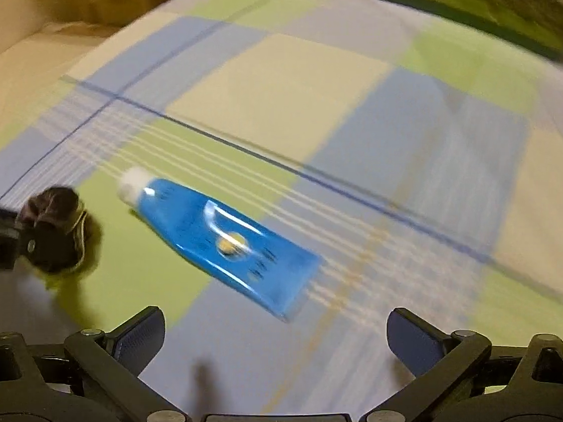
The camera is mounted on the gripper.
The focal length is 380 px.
How far off is the blue hand cream tube seen at x=235, y=249 from whoever took this picture? No need to be exact. Answer: 9 in.
